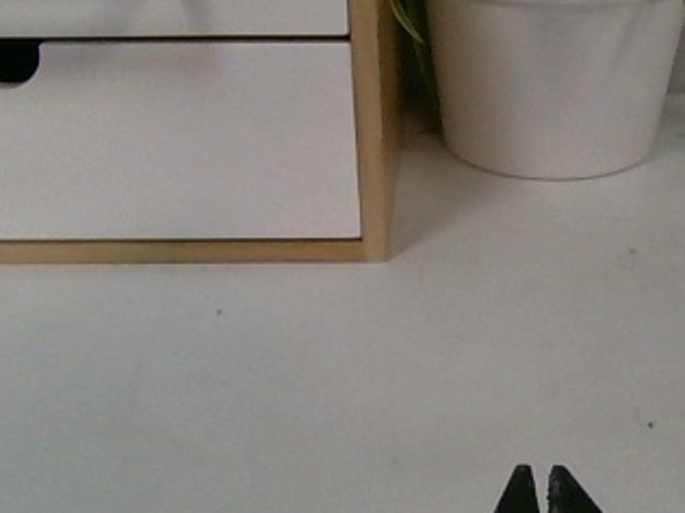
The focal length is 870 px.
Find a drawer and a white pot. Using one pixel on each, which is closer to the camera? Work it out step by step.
Drawer: pixel (150, 139), depth ≈ 40.9 cm
White pot: pixel (549, 53), depth ≈ 48.2 cm
Compare the depths: 40.9 < 48.2
Answer: drawer
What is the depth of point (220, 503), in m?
0.306
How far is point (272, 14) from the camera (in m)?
0.376
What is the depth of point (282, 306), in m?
0.415
